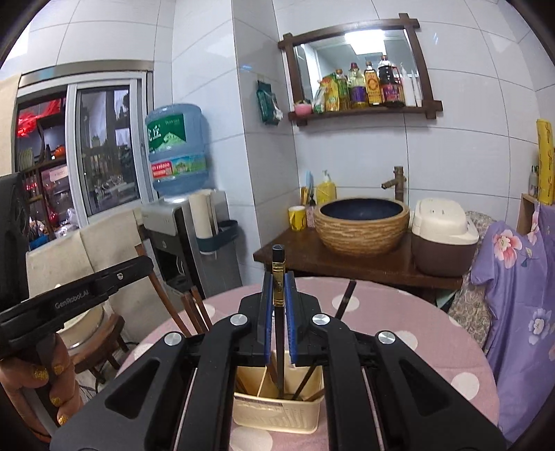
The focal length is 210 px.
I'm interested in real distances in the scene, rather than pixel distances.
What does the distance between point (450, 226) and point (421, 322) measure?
0.258 m

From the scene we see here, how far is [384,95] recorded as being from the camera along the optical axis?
2.281ft

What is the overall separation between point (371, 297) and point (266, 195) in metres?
0.608

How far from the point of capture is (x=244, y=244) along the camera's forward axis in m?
0.977

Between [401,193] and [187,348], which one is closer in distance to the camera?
[187,348]

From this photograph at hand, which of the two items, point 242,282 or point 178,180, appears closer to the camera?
point 178,180

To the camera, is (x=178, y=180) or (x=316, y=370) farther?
(x=178, y=180)

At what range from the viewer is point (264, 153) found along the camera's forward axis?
0.896 metres

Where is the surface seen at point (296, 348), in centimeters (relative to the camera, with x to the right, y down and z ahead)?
(0.6, 4.2, 6.4)

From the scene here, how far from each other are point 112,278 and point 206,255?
0.737 meters

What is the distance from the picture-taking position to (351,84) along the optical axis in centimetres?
77.1

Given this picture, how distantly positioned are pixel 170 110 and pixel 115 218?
21.51 inches

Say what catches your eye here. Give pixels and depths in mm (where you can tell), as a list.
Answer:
- cream utensil basket [278,409]
- black chopstick [278,264]: 119 mm

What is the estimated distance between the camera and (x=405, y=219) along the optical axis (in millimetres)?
644

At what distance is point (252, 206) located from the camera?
0.876 metres

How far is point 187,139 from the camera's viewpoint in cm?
75.1

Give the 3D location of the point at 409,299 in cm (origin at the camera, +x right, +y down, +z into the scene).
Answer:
(33.9, 19.5, 45.3)

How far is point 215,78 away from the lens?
2.468 ft
